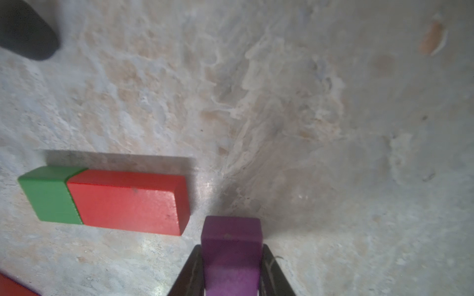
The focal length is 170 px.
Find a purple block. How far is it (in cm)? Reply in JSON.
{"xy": [231, 230], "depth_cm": 8.8}
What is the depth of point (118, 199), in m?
0.09
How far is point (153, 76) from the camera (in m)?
0.08
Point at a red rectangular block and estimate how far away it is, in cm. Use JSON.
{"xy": [128, 202], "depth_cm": 8.9}
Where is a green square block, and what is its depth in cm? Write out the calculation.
Position in the image: (49, 197)
Edges: (49, 221), (52, 166)
Apparent span = sqrt((52 - 49)^2 + (221 - 166)^2) = 55 px
Physical span ≈ 3.2 cm
Depth = focal length * physical span / apparent span = 170 * 3.2 / 55 = 9.9 cm
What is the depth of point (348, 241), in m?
0.10
